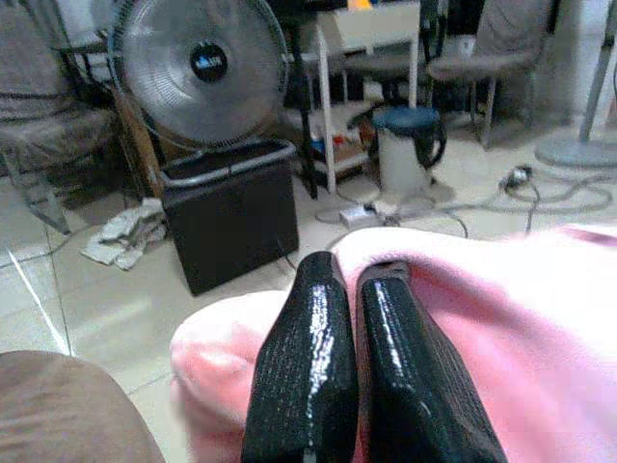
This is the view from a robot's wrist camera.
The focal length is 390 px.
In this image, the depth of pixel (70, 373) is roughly 50cm.
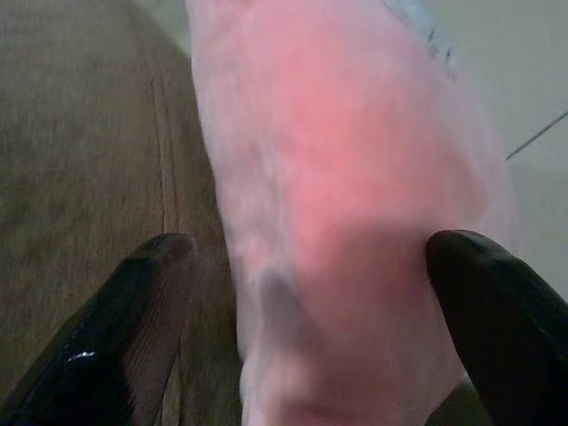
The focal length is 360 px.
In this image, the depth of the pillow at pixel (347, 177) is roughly 10cm.
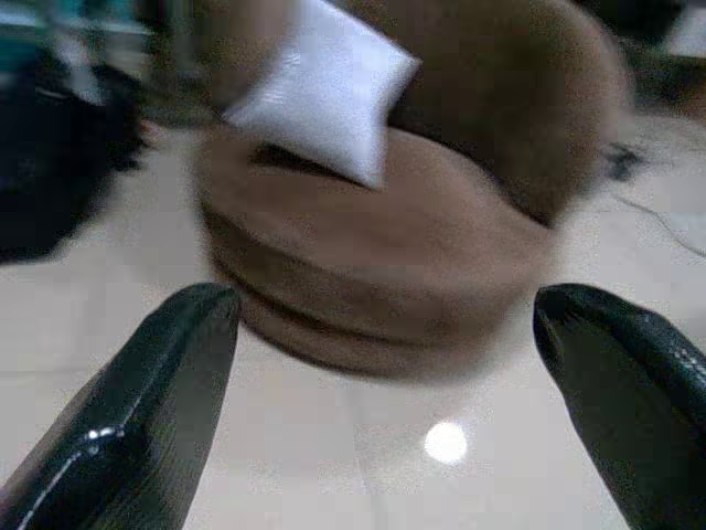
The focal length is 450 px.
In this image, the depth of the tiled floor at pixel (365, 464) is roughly 80cm.
